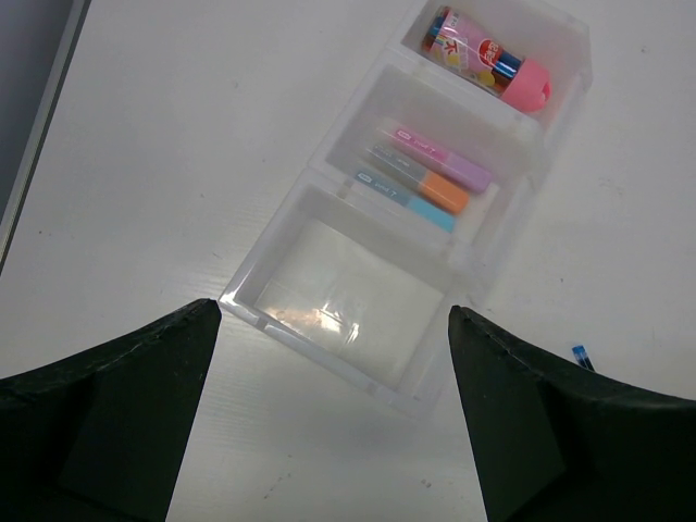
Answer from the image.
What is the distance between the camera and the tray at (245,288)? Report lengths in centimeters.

Roughly 30.4 centimeters.

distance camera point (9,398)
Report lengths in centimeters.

Roughly 6.4 centimeters.

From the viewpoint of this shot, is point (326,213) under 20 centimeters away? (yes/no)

No.

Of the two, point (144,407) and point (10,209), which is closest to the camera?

Point (144,407).

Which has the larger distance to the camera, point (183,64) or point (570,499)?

Point (183,64).

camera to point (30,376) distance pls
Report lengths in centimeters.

Roughly 8.1 centimeters.

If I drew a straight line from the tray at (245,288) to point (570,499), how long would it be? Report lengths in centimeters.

Roughly 25.9 centimeters.

